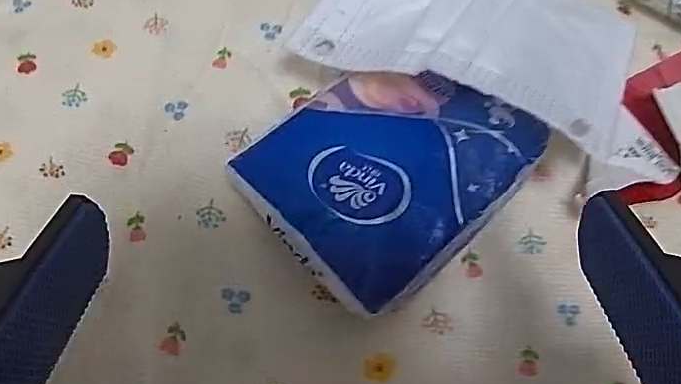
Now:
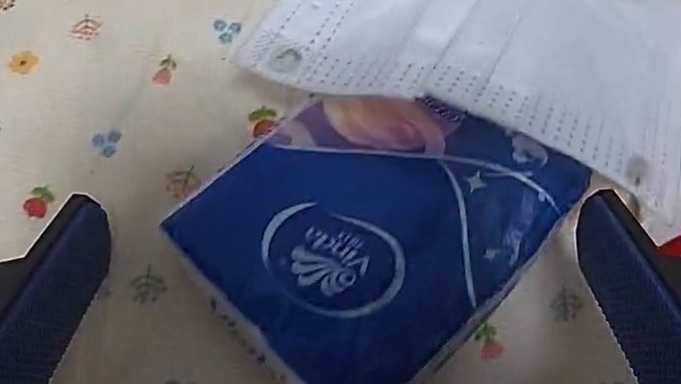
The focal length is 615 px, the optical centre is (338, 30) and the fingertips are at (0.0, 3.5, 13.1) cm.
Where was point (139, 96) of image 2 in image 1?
[202, 76]
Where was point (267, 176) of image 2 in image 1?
[308, 129]
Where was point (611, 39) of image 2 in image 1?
[565, 44]
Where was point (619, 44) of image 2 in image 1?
[571, 48]
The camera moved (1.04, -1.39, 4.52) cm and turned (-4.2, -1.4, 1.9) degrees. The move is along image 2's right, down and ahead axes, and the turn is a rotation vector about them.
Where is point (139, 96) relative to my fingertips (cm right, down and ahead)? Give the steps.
Match in image 1: (202, 76)
Lens distortion: small
Without the rotation = (202, 76) rotated by (4.2, 1.4, -1.9) degrees = (219, 35)
Parallax in x = 219 - 139 = 80 px
Pixels from centre = 219 - 338 = -119 px
Depth = (focal length × move right - pixels from centre × move ahead) / parallax = (615 × 1.04 - (-119) × 4.52) / 80 = (639.6 - (-537.88)) / 80 = 1177.48 / 80 = 14.7 cm
Right of the camera ≈ -5.0 cm
Down from the camera ≈ 1.6 cm
Offset = (right, down, depth) - fingertips = (-5.0, 1.6, 14.7) - (0.0, 3.5, 13.1) = (-5.0, -1.9, 1.6) cm
Between the fingers? no
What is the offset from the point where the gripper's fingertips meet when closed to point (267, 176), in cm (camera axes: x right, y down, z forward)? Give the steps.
Match in image 1: (308, 129)
Lens distortion: small
Without the rotation = (308, 129) rotated by (4.2, 1.4, -1.9) degrees = (326, 84)
Parallax in y = 84 - 176 = -92 px
Pixels from centre = 84 - 30 = 54 px
Depth = (focal length × move down - pixels from centre × move ahead) / parallax = (615 × (-1.39) - 54 × 4.52) / (-92) = (-854.85 - 244.08) / (-92) = -1098.93 / (-92) = 11.9 cm
Right of the camera = (x - centre x) × depth / focal length = (267 - 338) × 11.9 / 615 = -1.4 cm
Down from the camera = (y - centre y) × depth / focal length = (176 - 30) × 11.9 / 615 = 2.8 cm
Offset = (right, down, depth) - fingertips = (-1.4, 2.8, 11.9) - (0.0, 3.5, 13.1) = (-1.4, -0.7, -1.2) cm
Between the fingers? yes
